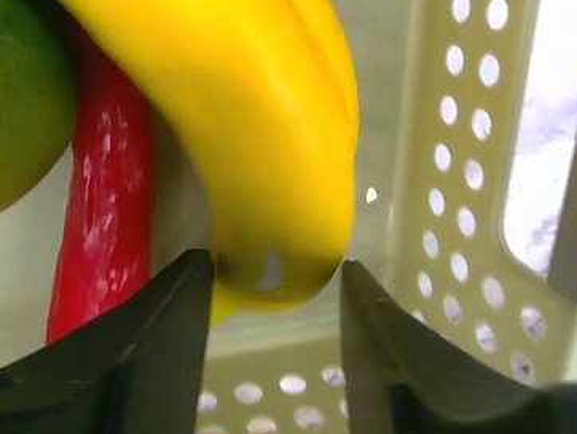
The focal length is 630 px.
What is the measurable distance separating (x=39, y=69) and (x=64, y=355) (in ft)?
0.192

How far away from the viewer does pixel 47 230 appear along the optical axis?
7.07 inches

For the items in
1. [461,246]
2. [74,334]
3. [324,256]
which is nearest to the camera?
[74,334]

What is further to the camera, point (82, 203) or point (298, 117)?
point (82, 203)

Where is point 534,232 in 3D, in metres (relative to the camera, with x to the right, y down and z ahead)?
(0.097, 0.006, 0.245)

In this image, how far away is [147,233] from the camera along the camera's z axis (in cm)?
16.4

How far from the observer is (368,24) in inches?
7.22

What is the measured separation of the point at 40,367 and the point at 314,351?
14.7 centimetres

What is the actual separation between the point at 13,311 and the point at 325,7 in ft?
0.418

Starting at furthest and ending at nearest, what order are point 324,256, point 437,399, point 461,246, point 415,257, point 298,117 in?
point 415,257 > point 461,246 > point 324,256 > point 298,117 > point 437,399

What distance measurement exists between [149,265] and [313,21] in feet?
0.255

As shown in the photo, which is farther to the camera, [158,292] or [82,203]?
[82,203]

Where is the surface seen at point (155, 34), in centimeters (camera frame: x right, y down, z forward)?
(-2.3, -3.1, 10.5)

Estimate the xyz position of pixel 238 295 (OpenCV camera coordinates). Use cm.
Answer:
(-1.2, 1.9, 15.1)

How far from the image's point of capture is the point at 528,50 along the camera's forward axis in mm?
153

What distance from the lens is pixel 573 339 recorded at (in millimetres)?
149

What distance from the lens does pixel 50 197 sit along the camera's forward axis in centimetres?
17.6

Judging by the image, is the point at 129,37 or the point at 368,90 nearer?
the point at 129,37

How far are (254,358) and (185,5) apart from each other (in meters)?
0.140

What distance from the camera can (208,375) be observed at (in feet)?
0.681

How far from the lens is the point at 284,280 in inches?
5.64

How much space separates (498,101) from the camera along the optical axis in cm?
16.2
